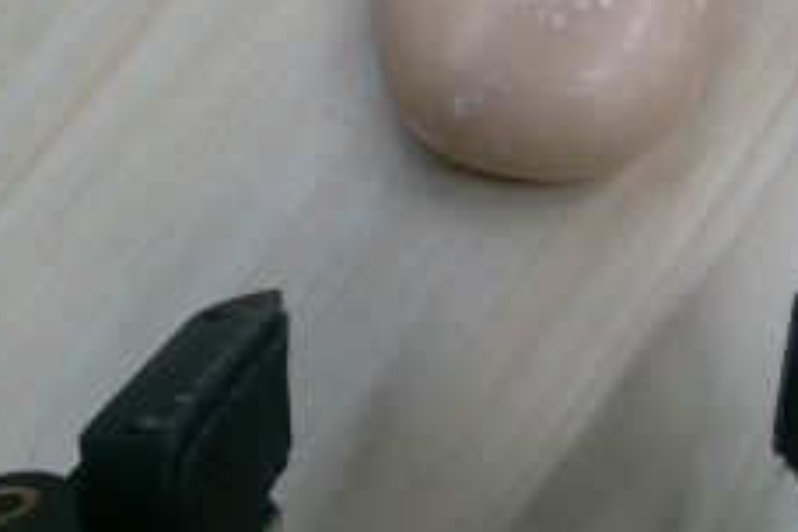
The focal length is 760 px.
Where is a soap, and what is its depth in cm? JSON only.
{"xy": [551, 15], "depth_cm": 11.1}
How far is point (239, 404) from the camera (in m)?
0.078
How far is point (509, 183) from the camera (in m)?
0.134
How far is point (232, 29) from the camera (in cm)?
14.2
